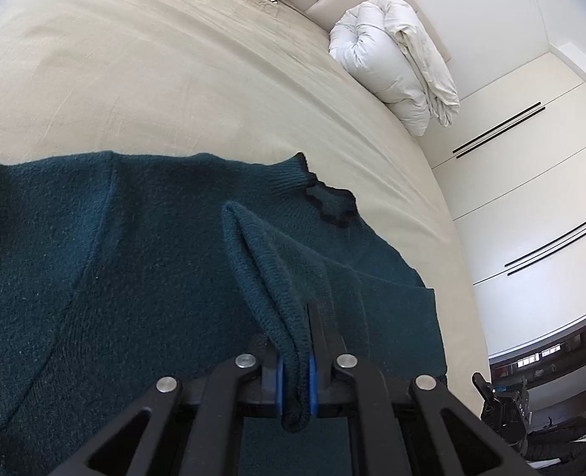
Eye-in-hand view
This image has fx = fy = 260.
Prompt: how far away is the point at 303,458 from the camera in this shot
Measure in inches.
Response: 5 inches.

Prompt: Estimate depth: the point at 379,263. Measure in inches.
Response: 12 inches.

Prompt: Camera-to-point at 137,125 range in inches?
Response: 6 inches.

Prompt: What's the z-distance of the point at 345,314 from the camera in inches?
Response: 8 inches.

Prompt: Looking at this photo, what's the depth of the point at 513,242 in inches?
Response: 48 inches.

